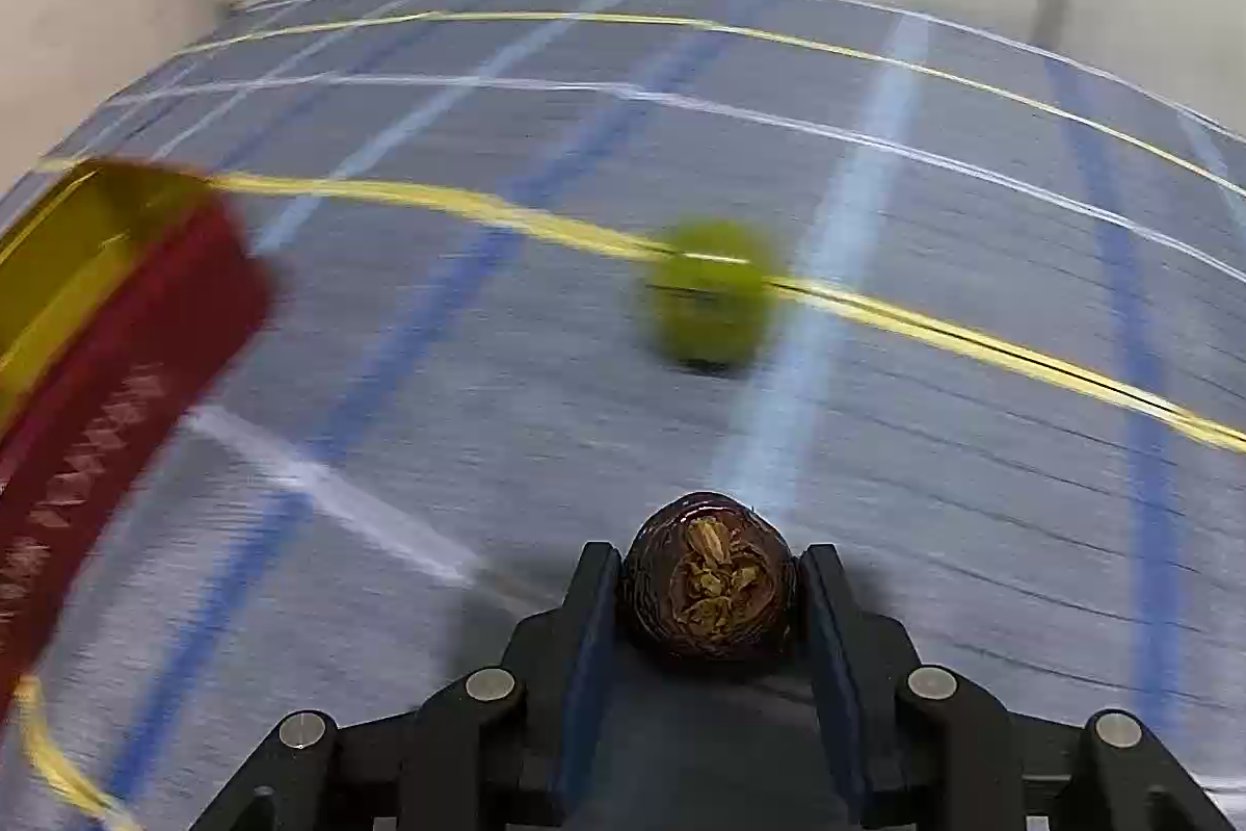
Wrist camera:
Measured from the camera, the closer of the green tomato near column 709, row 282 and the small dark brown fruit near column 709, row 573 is the small dark brown fruit.
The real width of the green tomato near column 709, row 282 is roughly 1 inch.
